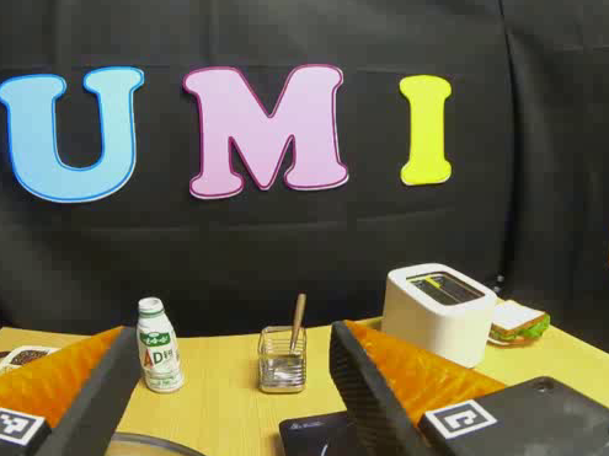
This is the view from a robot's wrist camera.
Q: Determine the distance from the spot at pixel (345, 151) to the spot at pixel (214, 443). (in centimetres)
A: Around 69.5 centimetres.
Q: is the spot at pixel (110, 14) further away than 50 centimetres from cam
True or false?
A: true
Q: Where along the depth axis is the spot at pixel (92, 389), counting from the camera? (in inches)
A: It's about 3.7 inches away.
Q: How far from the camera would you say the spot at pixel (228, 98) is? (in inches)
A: Approximately 30.3 inches.
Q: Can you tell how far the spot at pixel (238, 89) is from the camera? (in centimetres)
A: Somewhere near 76.9 centimetres.
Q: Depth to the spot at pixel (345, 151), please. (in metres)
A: I'd say 0.860 metres.
